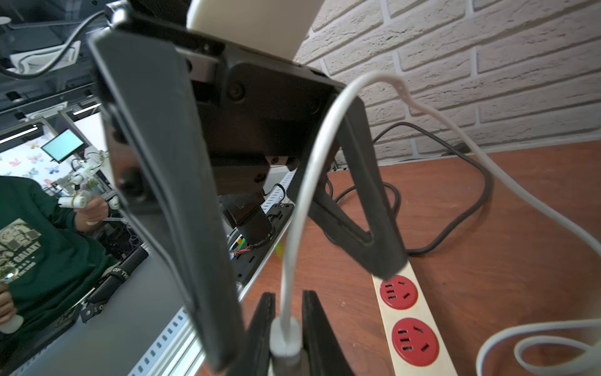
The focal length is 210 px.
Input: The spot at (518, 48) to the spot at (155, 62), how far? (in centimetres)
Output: 51.0
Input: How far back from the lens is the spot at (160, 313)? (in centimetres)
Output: 43.5
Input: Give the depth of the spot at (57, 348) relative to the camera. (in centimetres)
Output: 53.7
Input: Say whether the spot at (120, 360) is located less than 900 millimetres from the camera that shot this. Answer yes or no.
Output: yes
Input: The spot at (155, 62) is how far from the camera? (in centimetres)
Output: 6.5
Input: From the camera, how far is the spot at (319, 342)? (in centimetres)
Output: 6.1
